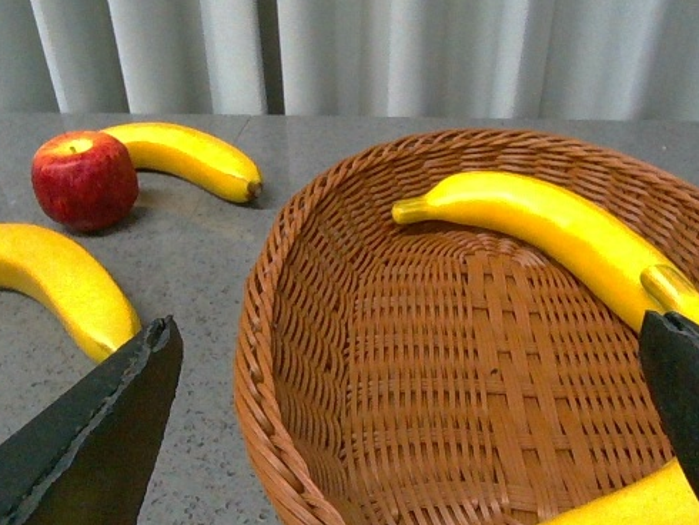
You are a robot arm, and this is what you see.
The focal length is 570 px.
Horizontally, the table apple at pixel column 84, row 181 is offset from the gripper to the left.
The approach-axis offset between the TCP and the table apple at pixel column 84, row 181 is 26 cm.
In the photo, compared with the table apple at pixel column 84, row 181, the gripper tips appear lower.
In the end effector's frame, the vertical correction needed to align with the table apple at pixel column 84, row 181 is 11 cm down.
